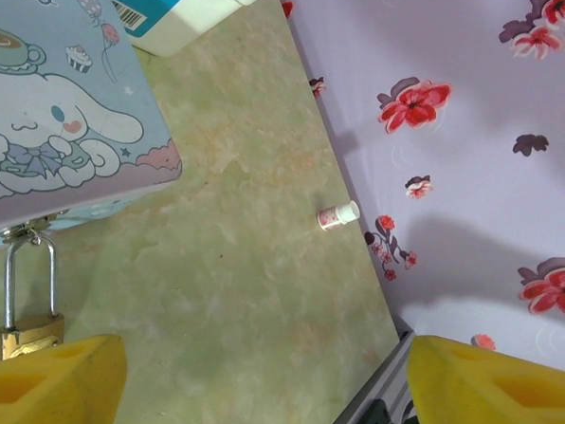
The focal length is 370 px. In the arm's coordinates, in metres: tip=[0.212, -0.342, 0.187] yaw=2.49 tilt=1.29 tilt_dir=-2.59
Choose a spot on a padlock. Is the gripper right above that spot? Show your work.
Padlock: at (29, 333)
Going straight down, the gripper lands at: (3, 391)
Error right in the image: about -0.005 m (measured parallel to the ground, though from here the point appears right of the landing spot)
Error up in the image: about 0.024 m
Image right, in the arm's axes = (cos(yaw), sin(yaw)) = (cos(2.49), sin(2.49)) = (-0.795, 0.606)
Image up, in the arm's axes = (-sin(yaw), cos(yaw)) = (-0.606, -0.795)
Move = error right * image right + error up * image up = -0.005 * (-0.795, 0.606) + 0.024 * (-0.606, -0.795) = (-0.011, -0.022) m
Target = tip + move = (0.212, -0.342) + (-0.011, -0.022) = (0.201, -0.364) m
Distance to move = sqrt((-0.011)^2 + (-0.022)^2) = 0.025 m
Lined up (within 0.02 m)? 0.025 >= 0.02, so no
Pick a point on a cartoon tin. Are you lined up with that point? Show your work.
Cartoon tin: at (44, 110)
Going straight down, the gripper lands at: (3, 391)
Error right in the image: about -0.052 m (measured parallel to the ground, though from here the point appears right of the landing spot)
Error up in the image: about 0.106 m
Image right, in the arm's axes = (cos(yaw), sin(yaw)) = (cos(2.49), sin(2.49)) = (-0.795, 0.606)
Image up, in the arm's axes = (-sin(yaw), cos(yaw)) = (-0.606, -0.795)
Move = error right * image right + error up * image up = -0.052 * (-0.795, 0.606) + 0.106 * (-0.606, -0.795) = (-0.023, -0.116) m
Target = tip + move = (0.212, -0.342) + (-0.023, -0.116) = (0.189, -0.458) m
Distance to move = sqrt((-0.023)^2 + (-0.116)^2) = 0.118 m
Lined up (within 0.02 m)? 0.118 >= 0.02, so no
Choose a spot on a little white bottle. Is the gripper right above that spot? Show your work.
Little white bottle: at (337, 215)
Going straight down, the gripper lands at: (3, 391)
Error right in the image: about 0.302 m
Error up in the image: about 0.249 m
Image right, in the arm's axes = (cos(yaw), sin(yaw)) = (cos(2.49), sin(2.49)) = (-0.795, 0.606)
Image up, in the arm's axes = (-sin(yaw), cos(yaw)) = (-0.606, -0.795)
Move = error right * image right + error up * image up = 0.302 * (-0.795, 0.606) + 0.249 * (-0.606, -0.795) = (-0.391, -0.015) m
Target = tip + move = (0.212, -0.342) + (-0.391, -0.015) = (-0.179, -0.357) m
Distance to move = sqrt((-0.391)^2 + (-0.015)^2) = 0.391 m
Lined up (within 0.02 m)? 0.391 >= 0.02, so no
